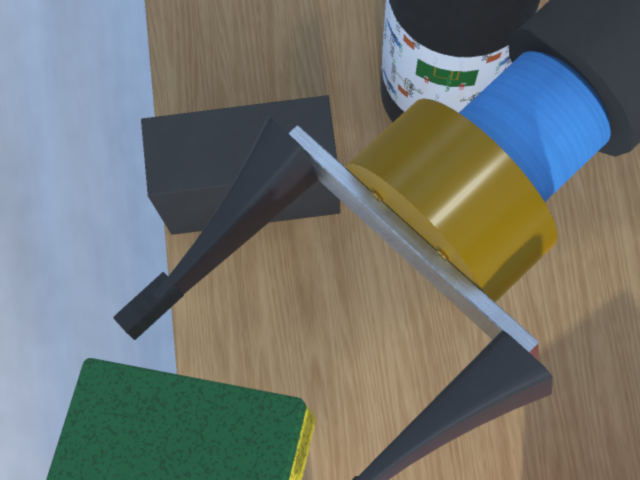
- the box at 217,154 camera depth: 68.9 centimetres
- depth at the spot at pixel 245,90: 80.2 centimetres
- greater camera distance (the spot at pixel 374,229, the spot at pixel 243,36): the spot at pixel 243,36
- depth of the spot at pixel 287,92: 80.0 centimetres
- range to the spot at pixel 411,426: 38.7 centimetres
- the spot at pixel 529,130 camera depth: 40.8 centimetres
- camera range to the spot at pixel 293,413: 39.3 centimetres
